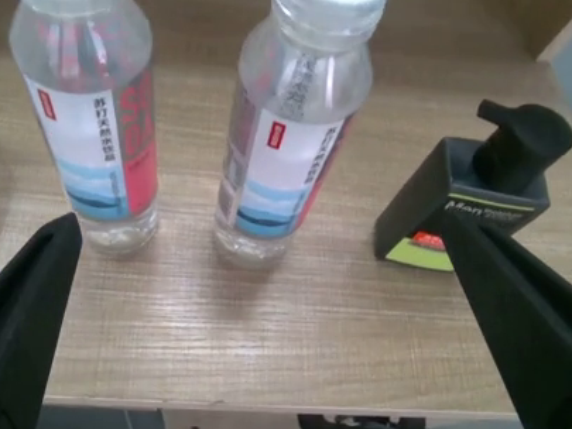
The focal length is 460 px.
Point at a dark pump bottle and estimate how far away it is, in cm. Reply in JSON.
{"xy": [476, 179], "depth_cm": 25.0}
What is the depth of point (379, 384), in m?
0.30
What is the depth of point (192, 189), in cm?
34.8
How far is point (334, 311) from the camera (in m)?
0.32
